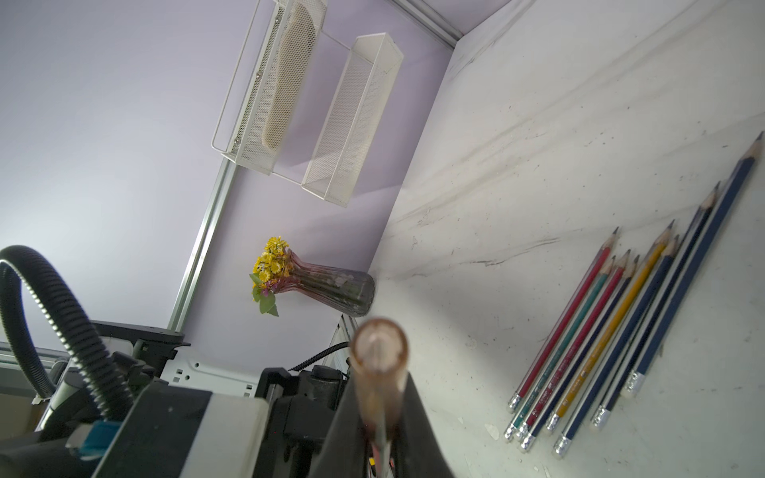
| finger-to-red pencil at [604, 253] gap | 24.6 centimetres |
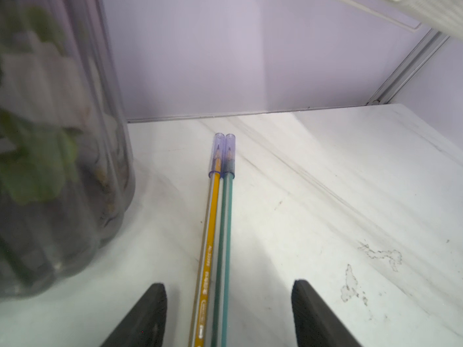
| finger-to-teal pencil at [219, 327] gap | 3.3 centimetres |
